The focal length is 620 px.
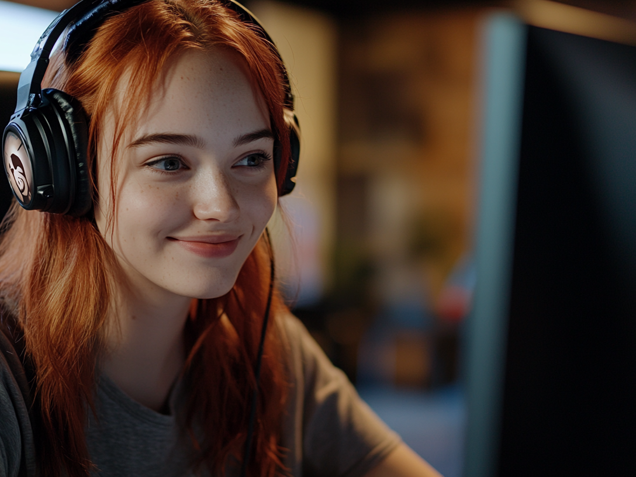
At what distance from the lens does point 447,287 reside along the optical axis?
4056mm

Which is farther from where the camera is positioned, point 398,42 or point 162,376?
point 398,42

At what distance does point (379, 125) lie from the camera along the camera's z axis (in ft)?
14.8

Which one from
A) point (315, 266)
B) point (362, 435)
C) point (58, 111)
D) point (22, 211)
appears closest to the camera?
point (58, 111)

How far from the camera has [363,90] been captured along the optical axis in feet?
15.2

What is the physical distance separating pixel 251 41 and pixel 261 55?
0.02 m

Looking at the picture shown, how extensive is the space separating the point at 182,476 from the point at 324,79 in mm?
4176

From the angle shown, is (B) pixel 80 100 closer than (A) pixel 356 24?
Yes

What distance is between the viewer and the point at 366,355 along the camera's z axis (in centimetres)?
400

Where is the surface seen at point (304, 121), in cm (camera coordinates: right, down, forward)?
(-9, -82, 435)

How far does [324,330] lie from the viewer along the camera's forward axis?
3556 mm

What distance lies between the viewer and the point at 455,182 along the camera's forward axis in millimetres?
4263

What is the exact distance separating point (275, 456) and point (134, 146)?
0.42 meters

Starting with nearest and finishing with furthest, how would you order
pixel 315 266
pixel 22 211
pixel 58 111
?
pixel 58 111 → pixel 22 211 → pixel 315 266

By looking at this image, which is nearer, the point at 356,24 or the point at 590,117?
the point at 590,117

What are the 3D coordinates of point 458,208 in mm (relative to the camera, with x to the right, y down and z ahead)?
(975, -205, 4254)

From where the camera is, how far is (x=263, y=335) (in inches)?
28.8

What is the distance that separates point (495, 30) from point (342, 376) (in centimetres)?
54

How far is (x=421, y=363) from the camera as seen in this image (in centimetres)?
379

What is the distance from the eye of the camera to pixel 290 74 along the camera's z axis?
2.28 feet

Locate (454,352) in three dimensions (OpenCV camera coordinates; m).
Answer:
(0.83, 0.70, 3.73)

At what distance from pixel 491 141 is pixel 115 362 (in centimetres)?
47

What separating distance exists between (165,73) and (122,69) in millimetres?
43
